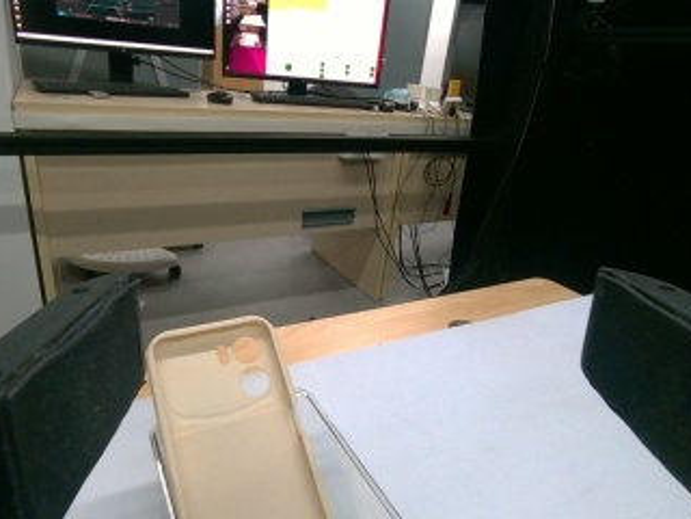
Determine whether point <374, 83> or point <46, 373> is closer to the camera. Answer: point <46, 373>
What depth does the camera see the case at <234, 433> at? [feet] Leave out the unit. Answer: 0.9
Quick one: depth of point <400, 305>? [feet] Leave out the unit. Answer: 2.1
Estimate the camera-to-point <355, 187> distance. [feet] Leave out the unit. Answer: 5.5
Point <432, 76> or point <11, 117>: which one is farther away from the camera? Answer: point <432, 76>
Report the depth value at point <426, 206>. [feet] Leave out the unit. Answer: 6.2
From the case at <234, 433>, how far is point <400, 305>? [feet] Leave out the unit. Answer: 1.3
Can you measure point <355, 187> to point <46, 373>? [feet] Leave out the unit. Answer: 5.4
